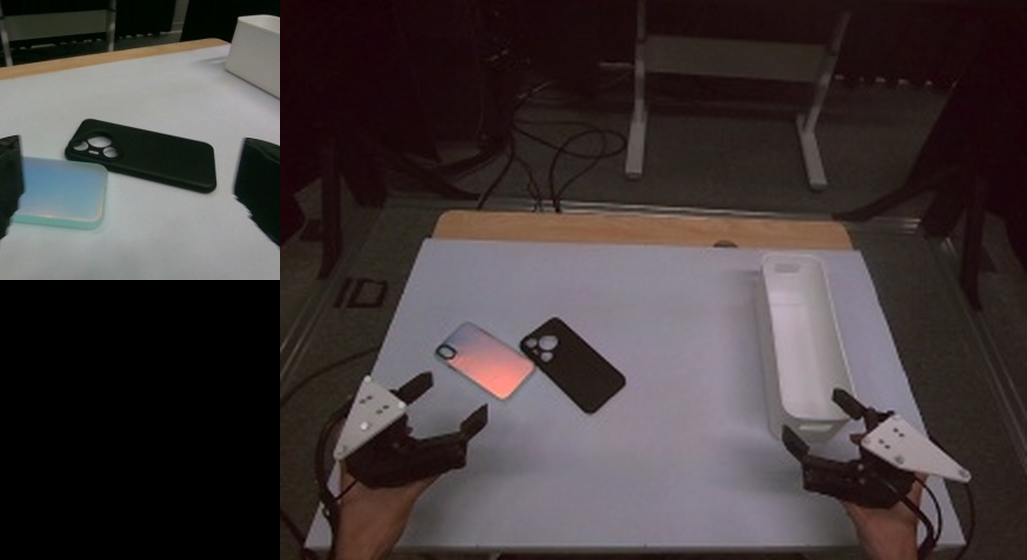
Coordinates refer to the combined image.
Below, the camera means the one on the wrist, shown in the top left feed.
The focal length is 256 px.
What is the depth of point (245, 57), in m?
0.46
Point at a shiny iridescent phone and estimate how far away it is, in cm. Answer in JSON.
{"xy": [63, 192], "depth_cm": 23.9}
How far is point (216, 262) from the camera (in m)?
0.20
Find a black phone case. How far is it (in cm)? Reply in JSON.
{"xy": [145, 154], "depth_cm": 28.4}
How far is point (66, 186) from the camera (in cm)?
24.4
